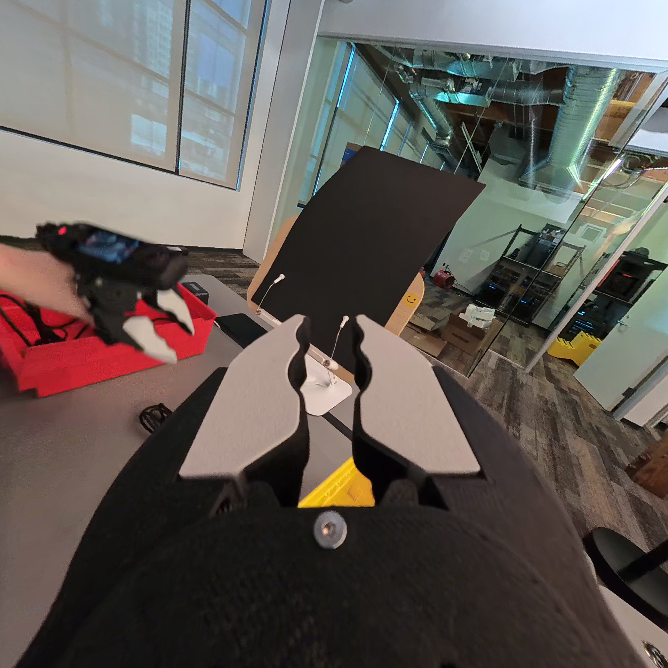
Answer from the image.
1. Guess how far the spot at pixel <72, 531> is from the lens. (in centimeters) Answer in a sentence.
Along the camera's viewing axis, the spot at pixel <72, 531> is 30.7 cm out.
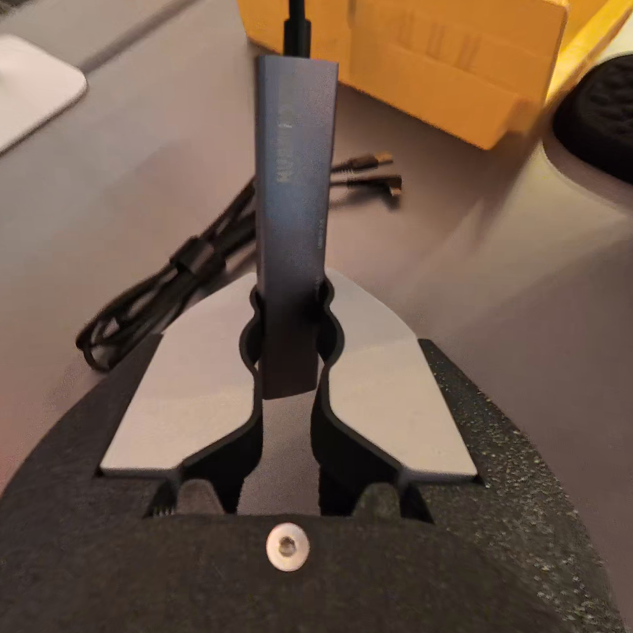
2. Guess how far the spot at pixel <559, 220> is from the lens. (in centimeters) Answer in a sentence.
Along the camera's viewing axis, the spot at pixel <559, 220> is 25.0 cm out.
